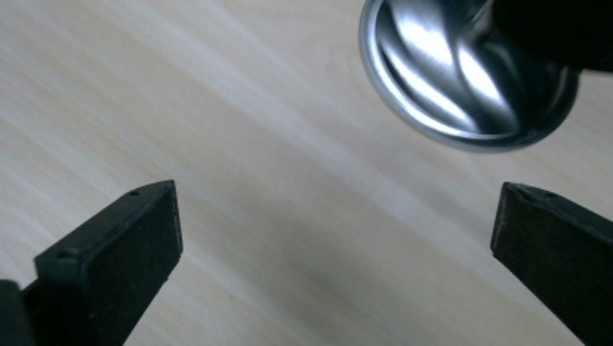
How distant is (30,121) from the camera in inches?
6.92

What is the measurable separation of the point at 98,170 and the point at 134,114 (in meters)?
0.036

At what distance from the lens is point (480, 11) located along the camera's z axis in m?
0.195

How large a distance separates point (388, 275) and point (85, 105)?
193 millimetres

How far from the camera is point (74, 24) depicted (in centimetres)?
19.1

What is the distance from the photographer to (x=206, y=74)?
0.190 meters

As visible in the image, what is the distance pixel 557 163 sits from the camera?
0.637 feet

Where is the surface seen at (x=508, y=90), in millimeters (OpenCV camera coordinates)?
(126, -51, 198)

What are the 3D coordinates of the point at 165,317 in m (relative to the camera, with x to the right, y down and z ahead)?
(-0.070, 0.072, 0.159)

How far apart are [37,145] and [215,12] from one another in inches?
5.02

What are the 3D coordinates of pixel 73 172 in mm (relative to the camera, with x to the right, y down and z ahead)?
(-126, 0, 173)

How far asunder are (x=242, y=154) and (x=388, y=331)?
0.401 ft

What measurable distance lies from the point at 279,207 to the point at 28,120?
0.146 m

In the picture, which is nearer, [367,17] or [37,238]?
[37,238]

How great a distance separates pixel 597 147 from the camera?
0.652ft

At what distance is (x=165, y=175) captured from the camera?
17.6cm

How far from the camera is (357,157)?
0.187m

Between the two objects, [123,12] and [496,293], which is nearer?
[496,293]

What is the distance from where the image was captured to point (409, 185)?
0.185 metres

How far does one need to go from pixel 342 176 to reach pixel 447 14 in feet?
0.430
